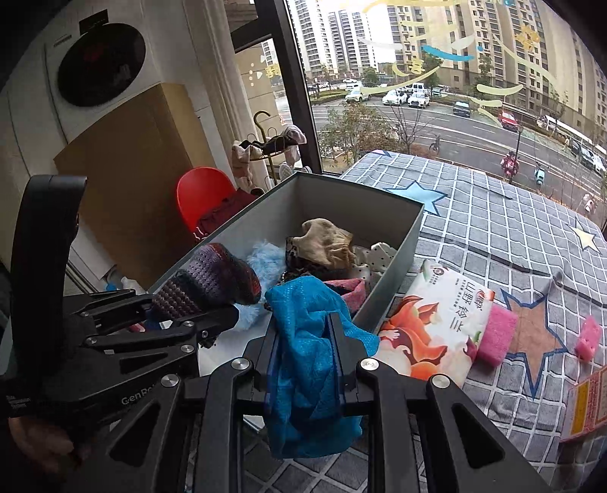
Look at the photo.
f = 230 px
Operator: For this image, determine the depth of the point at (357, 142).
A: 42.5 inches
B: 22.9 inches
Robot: A
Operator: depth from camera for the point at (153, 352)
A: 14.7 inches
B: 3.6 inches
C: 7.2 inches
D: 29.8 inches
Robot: B
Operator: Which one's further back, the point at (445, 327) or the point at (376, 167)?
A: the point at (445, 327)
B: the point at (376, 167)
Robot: B
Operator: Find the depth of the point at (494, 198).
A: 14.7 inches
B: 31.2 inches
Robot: A
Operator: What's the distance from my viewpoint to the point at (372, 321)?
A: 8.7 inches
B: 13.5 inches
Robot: A
